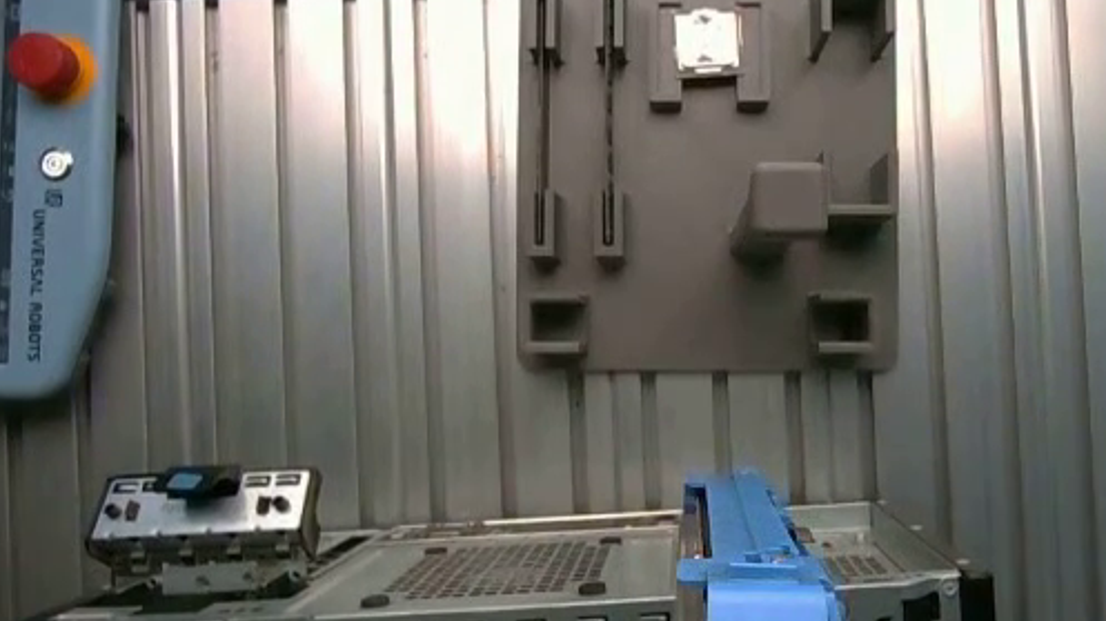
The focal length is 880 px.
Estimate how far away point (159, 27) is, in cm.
49.6
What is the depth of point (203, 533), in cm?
35.3
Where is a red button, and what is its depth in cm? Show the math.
Pixel: (45, 63)
Edges: (29, 87), (58, 39)
Apparent size = √((58 - 29)² + (87 - 39)²) = 56 px
Real size ≈ 2.8 cm
Depth = focal length × real size / apparent size = 880 × 2.8 / 56 = 44.0 cm
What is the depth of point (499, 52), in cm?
49.3
